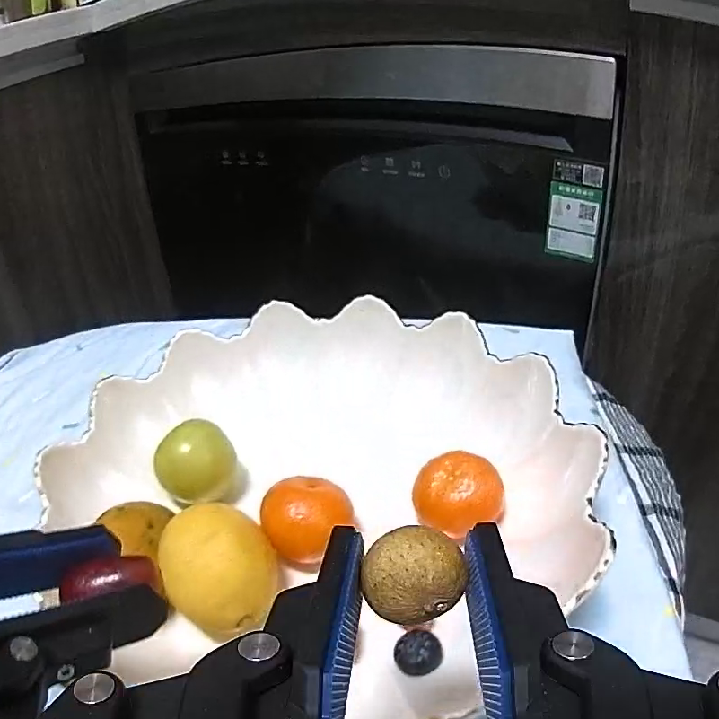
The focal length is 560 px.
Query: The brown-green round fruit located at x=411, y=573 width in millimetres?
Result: The real-world width of the brown-green round fruit located at x=411, y=573 is close to 22 millimetres.
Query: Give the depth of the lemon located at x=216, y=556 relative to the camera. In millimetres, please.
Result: Relative to the camera, the lemon located at x=216, y=556 sits at a depth of 216 millimetres.
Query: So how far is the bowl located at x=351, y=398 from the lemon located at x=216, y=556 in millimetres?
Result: The real-world distance between the bowl located at x=351, y=398 and the lemon located at x=216, y=556 is approximately 151 millimetres.
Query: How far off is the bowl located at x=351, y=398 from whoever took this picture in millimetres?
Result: The z-distance from the camera to the bowl located at x=351, y=398 is 345 millimetres.
